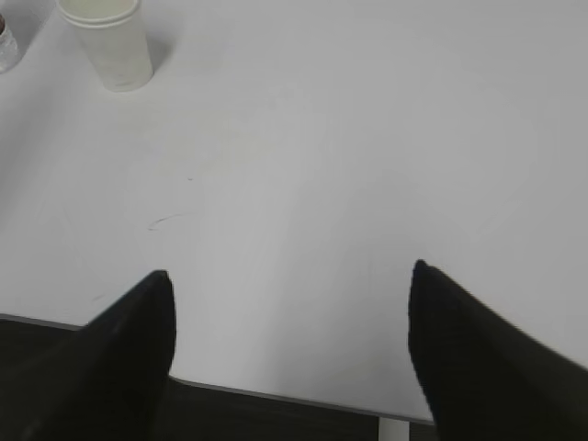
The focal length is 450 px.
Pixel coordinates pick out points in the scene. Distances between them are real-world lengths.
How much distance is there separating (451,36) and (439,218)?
24.8 cm

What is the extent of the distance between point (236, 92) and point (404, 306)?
268mm

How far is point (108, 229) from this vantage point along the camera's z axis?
1.223 feet

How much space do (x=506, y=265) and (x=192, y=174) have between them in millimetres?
275

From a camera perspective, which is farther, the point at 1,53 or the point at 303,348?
the point at 1,53

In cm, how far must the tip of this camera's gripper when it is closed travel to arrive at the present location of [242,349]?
21.9

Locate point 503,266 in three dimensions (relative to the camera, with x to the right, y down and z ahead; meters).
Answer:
(0.165, 0.050, 0.361)

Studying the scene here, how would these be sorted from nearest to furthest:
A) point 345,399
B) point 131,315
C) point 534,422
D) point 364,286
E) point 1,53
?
point 534,422, point 131,315, point 345,399, point 364,286, point 1,53

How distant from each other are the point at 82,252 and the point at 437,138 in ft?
1.083

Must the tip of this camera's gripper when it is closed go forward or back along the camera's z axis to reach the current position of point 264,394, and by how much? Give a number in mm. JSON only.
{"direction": "forward", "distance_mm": 185}

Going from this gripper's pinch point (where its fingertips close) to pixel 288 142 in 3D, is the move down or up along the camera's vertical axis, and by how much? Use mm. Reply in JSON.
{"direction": "up", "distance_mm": 83}

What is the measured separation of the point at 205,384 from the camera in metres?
0.309

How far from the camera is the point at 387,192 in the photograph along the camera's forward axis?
398mm

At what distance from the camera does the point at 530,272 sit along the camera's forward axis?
0.358m

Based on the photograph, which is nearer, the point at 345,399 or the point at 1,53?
the point at 345,399

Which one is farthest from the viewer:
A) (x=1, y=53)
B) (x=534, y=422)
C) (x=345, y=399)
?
(x=1, y=53)

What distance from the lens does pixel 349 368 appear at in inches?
12.44

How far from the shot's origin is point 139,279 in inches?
13.76

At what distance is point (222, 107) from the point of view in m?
0.451

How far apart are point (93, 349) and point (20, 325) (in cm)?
31.4

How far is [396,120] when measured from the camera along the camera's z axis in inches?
17.52

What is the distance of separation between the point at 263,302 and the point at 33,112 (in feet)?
0.986

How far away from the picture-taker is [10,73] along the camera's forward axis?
47.2 cm

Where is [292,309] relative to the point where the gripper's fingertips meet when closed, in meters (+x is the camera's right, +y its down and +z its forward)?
(-0.001, 0.054, 0.218)

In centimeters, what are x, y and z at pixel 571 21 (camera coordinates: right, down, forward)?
(32.4, -21.5, 53.5)

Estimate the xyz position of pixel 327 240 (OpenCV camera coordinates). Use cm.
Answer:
(2.6, 3.0, 37.1)

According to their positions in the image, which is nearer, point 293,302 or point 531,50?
point 293,302
